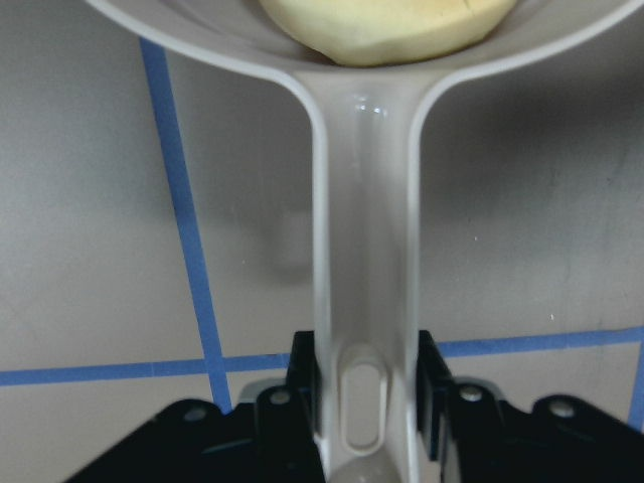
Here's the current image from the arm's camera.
What's the distance to the point at (498, 338) from the camera position, in centimeters? Digits only.
Answer:
25.2
Find the real distance, not the image one, between the point at (498, 338) and the point at (119, 415). (in centimeters) Digits only.
Answer:
21.5
Which has the larger depth value, the point at (512, 165) or the point at (466, 56)?
Answer:
point at (512, 165)
Estimate, in the real 3D scene, the distance from the point at (179, 250) to the point at (466, 56). (in centimeters) Digits only.
Answer:
15.6
Which is the closer of the two, the point at (179, 250) or the point at (119, 415)?
Answer:
point at (179, 250)
Camera-to-point at (488, 252) range, in centimeters? Digits only.
Answer:
23.4
is the point at (163, 99) closer than 12 cm to the camera
(Y/N)
Answer:
N
Measure how far the point at (488, 252) and the point at (163, 99) are from each other. (in centimeters) Digits only.
Answer:
16.8
